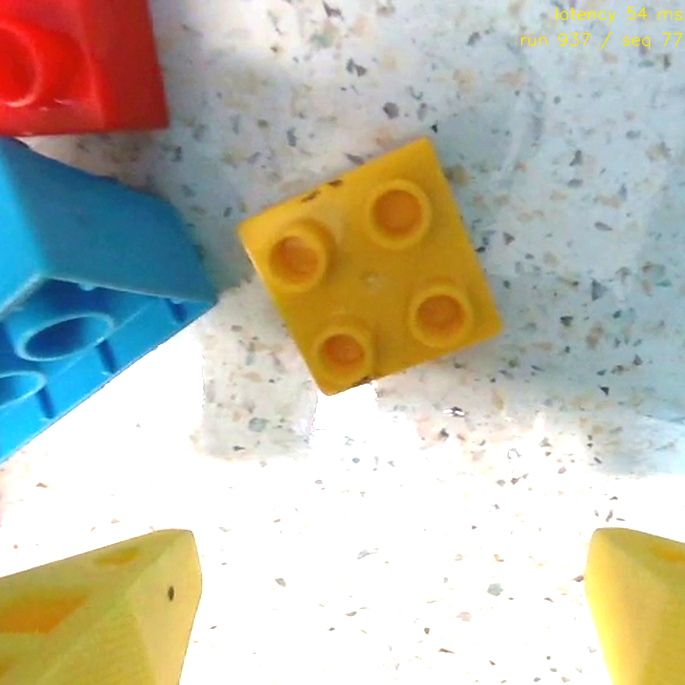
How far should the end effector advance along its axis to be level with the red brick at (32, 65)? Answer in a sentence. Measured along the approach axis, the fingertips are short of the red brick at (32, 65) by 0.007 meters.
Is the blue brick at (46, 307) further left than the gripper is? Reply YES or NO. YES.
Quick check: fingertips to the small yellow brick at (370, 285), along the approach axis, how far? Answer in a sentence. Only counting the approach direction, the small yellow brick at (370, 285) is forward of the fingertip plane by 0.012 meters.
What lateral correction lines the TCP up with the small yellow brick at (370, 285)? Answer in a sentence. The left-right offset of the small yellow brick at (370, 285) with respect to the end effector is 0.003 meters left.
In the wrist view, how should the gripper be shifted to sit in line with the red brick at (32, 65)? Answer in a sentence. Along its own axes, the gripper should go toward the red brick at (32, 65) by 0.044 meters left and 0.073 meters up.
